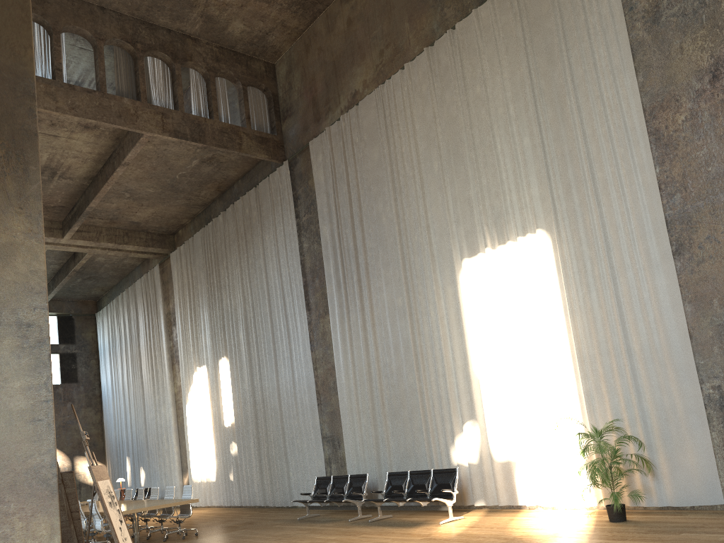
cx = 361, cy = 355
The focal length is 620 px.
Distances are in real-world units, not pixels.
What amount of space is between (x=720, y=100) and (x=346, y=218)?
25.3ft

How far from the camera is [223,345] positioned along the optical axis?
1852cm

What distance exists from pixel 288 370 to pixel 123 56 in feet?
26.8

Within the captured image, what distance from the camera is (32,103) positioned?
18.3 feet

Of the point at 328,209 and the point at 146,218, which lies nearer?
the point at 328,209

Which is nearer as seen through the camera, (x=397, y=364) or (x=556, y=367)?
(x=556, y=367)

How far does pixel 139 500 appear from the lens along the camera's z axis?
47.7 feet

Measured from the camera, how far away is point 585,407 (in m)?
9.38

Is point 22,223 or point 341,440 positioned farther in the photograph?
point 341,440

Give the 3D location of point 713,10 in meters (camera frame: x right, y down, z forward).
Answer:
(4.56, -4.48, 8.06)

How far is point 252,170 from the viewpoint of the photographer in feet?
57.1

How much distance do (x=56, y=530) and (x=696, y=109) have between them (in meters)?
8.95

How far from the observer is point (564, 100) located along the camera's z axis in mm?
9561

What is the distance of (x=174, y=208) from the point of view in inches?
764

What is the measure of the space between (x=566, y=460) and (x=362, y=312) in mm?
5564

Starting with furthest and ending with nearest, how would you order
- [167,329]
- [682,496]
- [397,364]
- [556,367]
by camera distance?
[167,329] > [397,364] > [556,367] > [682,496]

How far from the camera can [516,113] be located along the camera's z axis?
10227 mm

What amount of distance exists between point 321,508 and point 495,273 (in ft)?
19.7

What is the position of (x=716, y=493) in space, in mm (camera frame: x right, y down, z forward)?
(4539, 1771, 7954)

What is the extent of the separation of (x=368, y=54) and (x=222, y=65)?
4.11 metres

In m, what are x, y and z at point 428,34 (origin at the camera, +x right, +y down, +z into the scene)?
(1.28, -6.22, 12.05)

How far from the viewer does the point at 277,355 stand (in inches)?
638

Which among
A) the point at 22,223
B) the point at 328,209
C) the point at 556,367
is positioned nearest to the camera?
the point at 22,223
